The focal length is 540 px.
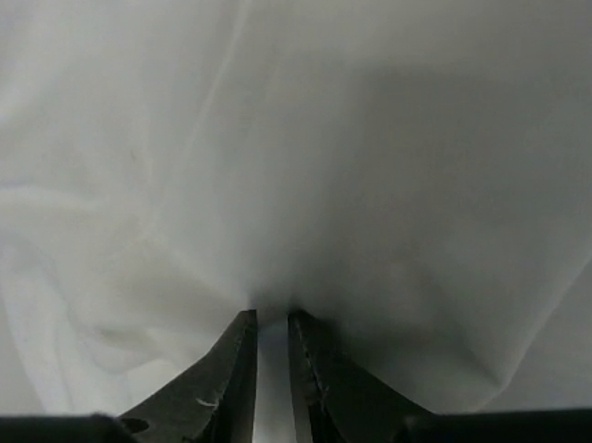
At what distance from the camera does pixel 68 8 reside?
0.488 feet

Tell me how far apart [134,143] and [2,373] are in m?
0.23

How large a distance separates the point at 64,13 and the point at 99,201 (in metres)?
0.06

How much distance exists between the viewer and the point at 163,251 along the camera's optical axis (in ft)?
0.54

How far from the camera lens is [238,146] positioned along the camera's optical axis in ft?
0.44

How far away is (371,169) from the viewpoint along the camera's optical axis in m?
0.12

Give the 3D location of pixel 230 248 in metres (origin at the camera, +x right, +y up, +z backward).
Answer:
(-0.018, -0.007, -0.149)

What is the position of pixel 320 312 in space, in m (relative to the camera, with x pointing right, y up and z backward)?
(0.006, -0.024, -0.140)

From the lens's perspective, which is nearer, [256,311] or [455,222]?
[455,222]

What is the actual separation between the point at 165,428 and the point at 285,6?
0.273 feet

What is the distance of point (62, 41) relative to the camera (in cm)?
15.5

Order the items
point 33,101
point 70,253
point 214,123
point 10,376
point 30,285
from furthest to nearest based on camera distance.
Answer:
point 10,376 > point 30,285 > point 70,253 > point 33,101 > point 214,123

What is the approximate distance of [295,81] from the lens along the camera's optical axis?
11.7 centimetres

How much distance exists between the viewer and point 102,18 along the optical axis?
0.472ft

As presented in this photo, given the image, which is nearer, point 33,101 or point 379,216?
point 379,216

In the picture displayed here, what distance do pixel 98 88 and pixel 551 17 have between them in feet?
0.39

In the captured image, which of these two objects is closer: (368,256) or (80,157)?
(368,256)

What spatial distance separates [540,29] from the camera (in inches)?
3.57

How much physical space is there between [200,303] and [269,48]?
0.08 m

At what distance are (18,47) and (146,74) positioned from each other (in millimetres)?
53

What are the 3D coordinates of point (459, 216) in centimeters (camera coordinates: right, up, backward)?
(3.3, 0.1, -10.9)

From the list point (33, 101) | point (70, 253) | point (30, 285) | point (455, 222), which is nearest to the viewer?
point (455, 222)

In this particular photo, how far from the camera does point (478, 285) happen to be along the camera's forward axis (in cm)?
11.3
